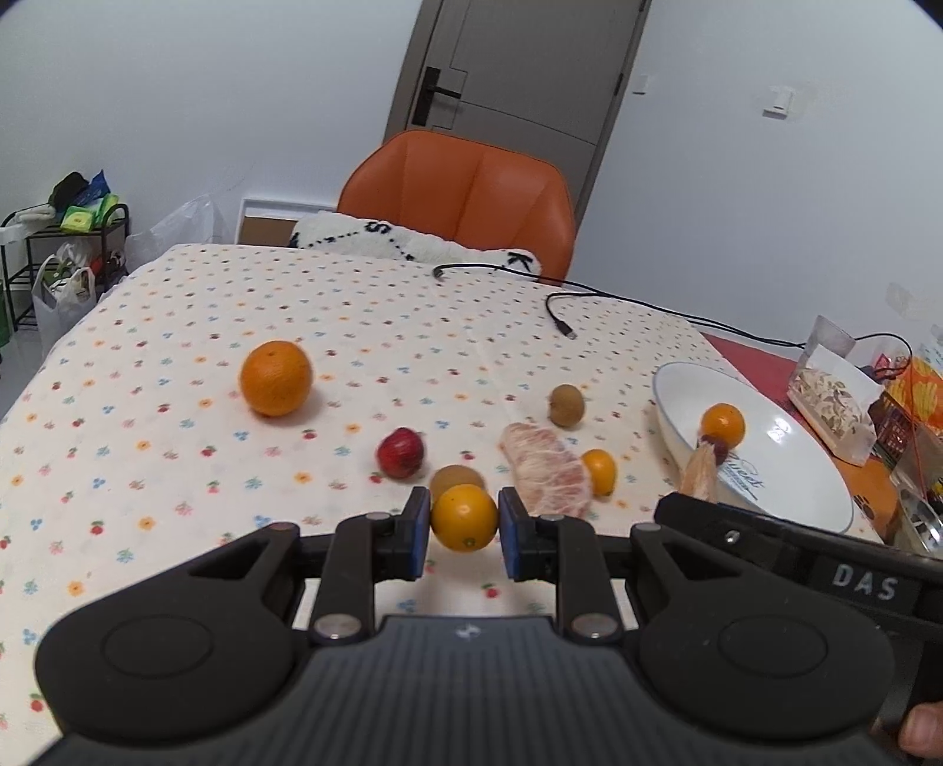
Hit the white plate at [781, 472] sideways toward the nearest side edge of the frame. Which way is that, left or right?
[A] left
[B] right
B
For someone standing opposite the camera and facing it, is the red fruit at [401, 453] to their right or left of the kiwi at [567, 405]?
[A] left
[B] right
B
